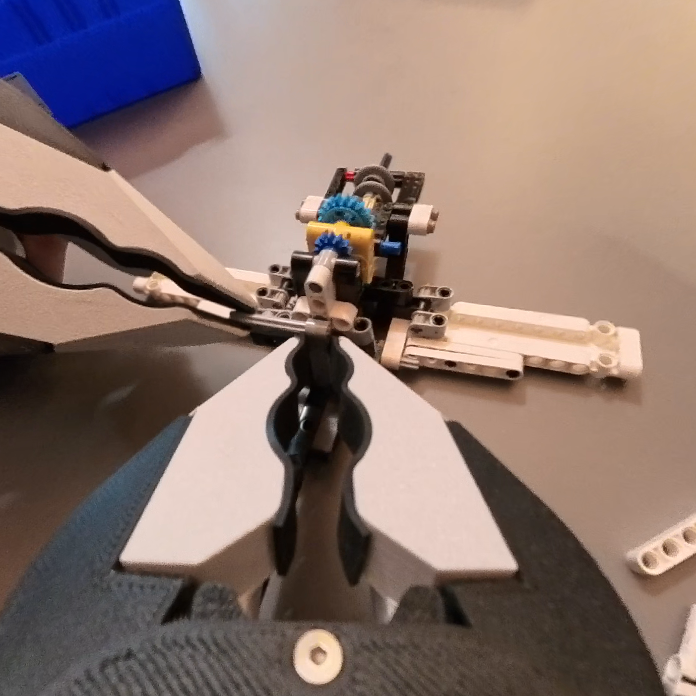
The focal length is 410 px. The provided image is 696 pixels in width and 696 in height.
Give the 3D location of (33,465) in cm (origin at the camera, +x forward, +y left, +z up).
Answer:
(17.6, 14.8, -5.6)

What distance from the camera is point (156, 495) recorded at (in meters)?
0.071

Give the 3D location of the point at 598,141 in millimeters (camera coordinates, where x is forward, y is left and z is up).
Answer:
(238, -133, 109)

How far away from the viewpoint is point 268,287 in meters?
0.195

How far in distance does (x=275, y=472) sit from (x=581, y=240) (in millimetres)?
196

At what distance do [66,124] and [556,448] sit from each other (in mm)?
385

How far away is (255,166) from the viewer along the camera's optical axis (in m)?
0.262

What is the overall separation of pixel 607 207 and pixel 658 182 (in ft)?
0.096

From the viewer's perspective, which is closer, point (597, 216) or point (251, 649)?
point (251, 649)

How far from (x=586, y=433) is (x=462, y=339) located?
0.059 metres

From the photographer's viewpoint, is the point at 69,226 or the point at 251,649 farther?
the point at 69,226

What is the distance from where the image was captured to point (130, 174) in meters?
0.273

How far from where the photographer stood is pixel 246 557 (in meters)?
0.064

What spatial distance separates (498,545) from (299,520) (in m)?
0.105

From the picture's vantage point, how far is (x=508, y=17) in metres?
0.306

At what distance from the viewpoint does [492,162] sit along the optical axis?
240 millimetres

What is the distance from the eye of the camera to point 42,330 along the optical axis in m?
0.123

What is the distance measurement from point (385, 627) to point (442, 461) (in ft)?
0.123

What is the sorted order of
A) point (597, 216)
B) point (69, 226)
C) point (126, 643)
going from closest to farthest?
point (126, 643) < point (69, 226) < point (597, 216)

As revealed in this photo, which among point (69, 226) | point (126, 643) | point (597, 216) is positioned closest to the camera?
point (126, 643)

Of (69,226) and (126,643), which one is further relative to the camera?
(69,226)

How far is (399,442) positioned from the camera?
0.087 meters

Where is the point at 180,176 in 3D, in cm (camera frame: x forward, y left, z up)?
(26.6, 11.1, 10.9)
